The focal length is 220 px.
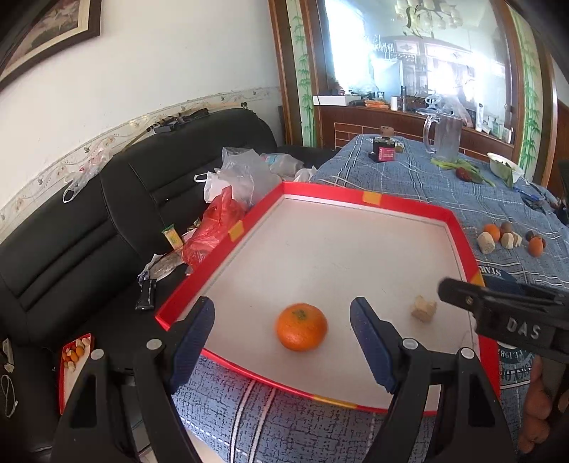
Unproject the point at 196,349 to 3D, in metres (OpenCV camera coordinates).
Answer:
(-0.036, 0.045, 0.079)

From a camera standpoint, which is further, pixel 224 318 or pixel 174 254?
pixel 174 254

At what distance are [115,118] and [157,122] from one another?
0.796ft

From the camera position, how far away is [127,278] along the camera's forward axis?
0.697 m

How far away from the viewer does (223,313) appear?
16.9 cm

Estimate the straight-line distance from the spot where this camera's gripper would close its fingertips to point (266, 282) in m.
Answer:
0.065

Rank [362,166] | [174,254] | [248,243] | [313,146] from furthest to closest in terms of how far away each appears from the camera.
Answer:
[313,146]
[174,254]
[362,166]
[248,243]

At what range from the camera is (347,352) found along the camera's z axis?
137 mm

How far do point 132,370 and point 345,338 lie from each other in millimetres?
139

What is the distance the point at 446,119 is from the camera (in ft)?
1.220

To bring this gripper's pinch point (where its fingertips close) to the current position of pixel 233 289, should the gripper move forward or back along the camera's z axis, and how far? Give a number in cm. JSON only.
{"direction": "forward", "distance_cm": 5.8}

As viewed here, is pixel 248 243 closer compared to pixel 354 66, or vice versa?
pixel 248 243

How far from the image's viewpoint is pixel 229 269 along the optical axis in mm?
208

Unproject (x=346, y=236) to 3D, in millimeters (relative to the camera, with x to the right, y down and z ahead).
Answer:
(74, -6, 246)

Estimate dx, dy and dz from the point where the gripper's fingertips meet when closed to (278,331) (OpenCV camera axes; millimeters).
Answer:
(-2, 24, 5)

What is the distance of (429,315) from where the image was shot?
140mm

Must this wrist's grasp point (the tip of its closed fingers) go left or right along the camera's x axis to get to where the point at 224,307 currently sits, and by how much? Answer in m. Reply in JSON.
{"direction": "left", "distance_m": 0.047}

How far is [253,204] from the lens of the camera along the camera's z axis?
72.1 centimetres

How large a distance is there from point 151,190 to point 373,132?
1124mm

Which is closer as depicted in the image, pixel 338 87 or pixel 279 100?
pixel 338 87

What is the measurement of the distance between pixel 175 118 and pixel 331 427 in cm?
129.0

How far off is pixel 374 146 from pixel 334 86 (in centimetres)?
105.1

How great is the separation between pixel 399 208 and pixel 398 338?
24.3 centimetres

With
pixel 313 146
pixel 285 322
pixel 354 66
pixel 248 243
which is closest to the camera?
pixel 285 322

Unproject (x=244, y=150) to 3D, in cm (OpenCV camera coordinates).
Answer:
(-15.1, -36.9, 82.8)

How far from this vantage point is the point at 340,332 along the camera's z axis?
0.497ft

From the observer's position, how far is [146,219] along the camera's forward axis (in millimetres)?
759
